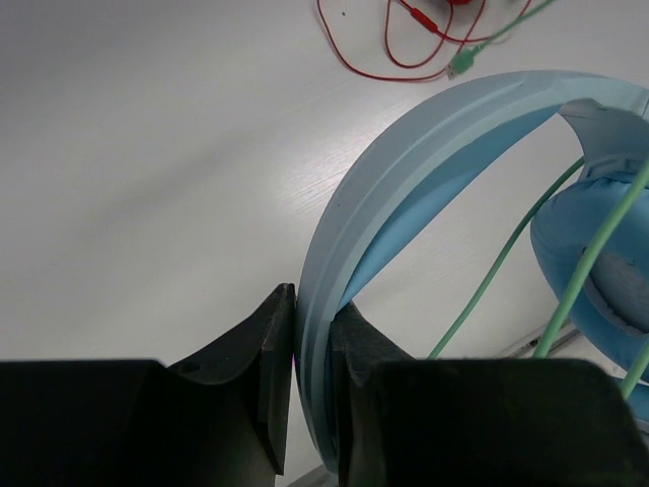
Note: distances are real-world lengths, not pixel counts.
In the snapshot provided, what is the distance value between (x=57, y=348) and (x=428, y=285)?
43.5 centimetres

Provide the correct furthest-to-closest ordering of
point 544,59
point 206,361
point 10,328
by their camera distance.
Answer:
point 544,59, point 10,328, point 206,361

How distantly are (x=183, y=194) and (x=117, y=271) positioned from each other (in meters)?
0.118

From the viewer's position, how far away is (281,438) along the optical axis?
0.100m

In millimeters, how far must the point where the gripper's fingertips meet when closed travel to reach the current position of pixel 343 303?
33

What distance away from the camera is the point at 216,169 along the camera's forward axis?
0.481 m

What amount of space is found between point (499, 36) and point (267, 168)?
35.6cm

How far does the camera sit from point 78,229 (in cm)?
46.4

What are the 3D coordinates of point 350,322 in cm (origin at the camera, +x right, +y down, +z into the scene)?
(0.6, 1.9, 10.4)

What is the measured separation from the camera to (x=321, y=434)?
0.407 ft

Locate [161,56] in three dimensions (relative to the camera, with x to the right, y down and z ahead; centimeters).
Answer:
(-20.8, -24.2, 49.5)

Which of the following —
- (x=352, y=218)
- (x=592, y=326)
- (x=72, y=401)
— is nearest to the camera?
(x=72, y=401)

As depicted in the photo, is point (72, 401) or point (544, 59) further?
point (544, 59)

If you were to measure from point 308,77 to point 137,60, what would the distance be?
21.6 cm

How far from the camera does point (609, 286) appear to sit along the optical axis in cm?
17.8

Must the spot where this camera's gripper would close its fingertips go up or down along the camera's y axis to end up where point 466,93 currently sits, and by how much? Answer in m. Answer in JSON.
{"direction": "up", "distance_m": 0.063}

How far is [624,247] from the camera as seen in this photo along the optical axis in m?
0.153

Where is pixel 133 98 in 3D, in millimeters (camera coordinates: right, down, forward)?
(-240, -186, 486)

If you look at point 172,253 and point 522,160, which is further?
point 522,160

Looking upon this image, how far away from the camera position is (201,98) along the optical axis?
1.609ft

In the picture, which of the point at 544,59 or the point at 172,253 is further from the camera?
the point at 544,59

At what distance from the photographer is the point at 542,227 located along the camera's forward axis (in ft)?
0.617

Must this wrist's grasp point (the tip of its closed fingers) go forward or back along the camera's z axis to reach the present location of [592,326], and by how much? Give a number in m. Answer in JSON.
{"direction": "forward", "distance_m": 0.044}

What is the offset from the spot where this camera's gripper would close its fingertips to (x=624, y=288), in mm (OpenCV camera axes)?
(134, 1, 20)

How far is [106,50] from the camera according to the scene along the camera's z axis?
492 mm

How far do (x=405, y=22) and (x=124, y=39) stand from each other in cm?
36.1

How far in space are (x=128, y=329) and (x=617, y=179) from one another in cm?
47.0
